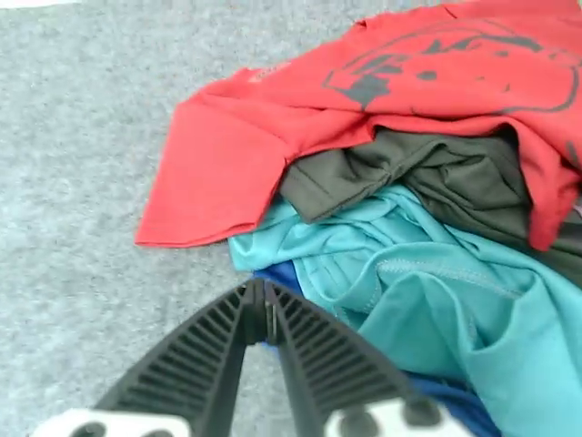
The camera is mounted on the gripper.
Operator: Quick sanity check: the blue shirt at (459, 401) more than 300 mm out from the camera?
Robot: no
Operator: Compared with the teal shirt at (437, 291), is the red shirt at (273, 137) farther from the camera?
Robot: yes
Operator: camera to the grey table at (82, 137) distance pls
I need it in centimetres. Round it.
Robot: 33 cm
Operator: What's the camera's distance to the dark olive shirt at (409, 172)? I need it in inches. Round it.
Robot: 8 in
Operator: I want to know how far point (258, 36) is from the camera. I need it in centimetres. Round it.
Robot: 38 cm
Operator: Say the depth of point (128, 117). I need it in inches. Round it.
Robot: 13 in
